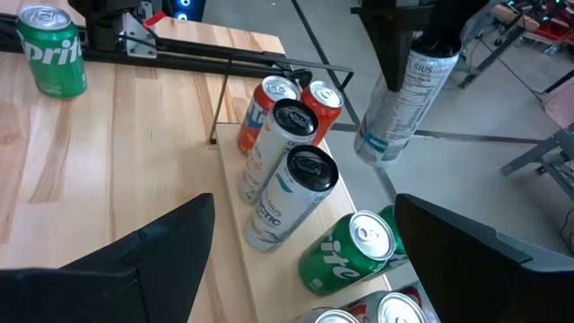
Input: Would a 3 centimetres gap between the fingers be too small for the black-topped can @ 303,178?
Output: Yep
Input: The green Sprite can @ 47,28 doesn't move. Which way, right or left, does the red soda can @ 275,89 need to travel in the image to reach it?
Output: left
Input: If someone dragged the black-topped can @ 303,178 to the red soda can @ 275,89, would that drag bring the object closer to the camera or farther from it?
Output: farther
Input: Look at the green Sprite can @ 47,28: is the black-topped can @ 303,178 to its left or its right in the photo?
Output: right
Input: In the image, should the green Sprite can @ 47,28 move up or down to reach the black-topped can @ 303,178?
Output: down
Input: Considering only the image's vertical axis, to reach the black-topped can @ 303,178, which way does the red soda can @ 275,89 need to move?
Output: down
